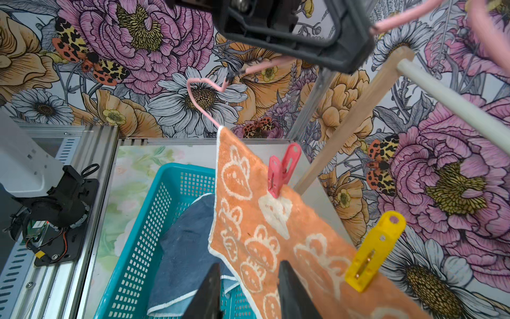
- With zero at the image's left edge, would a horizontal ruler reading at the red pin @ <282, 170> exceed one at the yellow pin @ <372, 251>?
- no
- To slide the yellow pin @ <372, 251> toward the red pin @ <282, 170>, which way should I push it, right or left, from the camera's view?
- left
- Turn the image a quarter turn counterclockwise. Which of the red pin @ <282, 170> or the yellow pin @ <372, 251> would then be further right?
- the yellow pin
